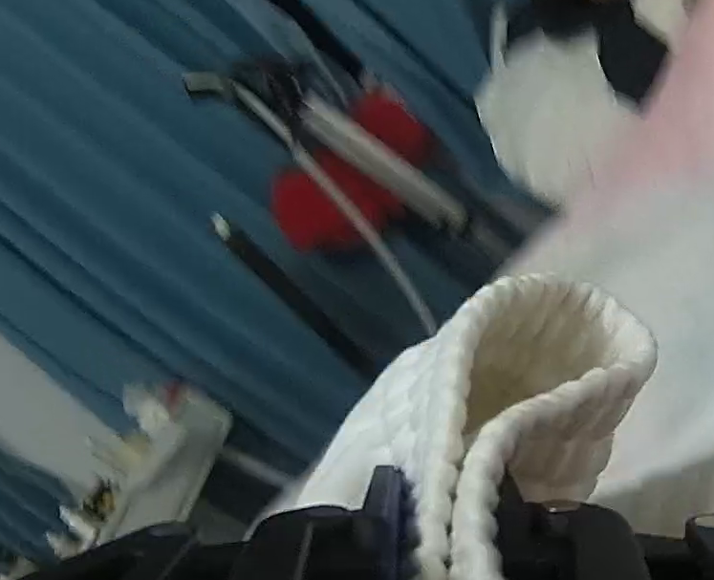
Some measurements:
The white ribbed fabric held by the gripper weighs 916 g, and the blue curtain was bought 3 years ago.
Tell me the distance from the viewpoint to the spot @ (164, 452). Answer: 1.77 m.
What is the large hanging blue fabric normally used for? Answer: It is a curtain, normally used to block light or give privacy.
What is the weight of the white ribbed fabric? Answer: The white ribbed fabric weighs 916 g.
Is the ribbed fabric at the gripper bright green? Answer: No, it's white.
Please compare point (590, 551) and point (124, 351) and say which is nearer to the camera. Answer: Point (590, 551).
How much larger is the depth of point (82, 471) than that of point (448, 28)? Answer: 0.62 m.
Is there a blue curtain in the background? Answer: Yes, a blue curtain hangs in the background.
